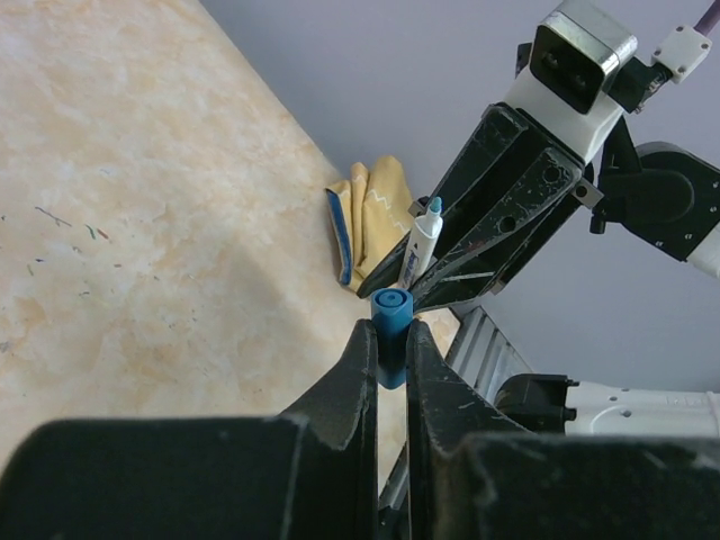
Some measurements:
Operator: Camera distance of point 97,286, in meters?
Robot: 0.350 meters
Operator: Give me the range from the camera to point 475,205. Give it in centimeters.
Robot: 26.5 centimeters
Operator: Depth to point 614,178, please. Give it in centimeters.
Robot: 29.6 centimeters
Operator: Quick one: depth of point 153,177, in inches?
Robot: 17.2 inches
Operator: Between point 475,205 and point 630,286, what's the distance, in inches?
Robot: 19.2 inches
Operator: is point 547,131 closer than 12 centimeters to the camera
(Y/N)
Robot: N
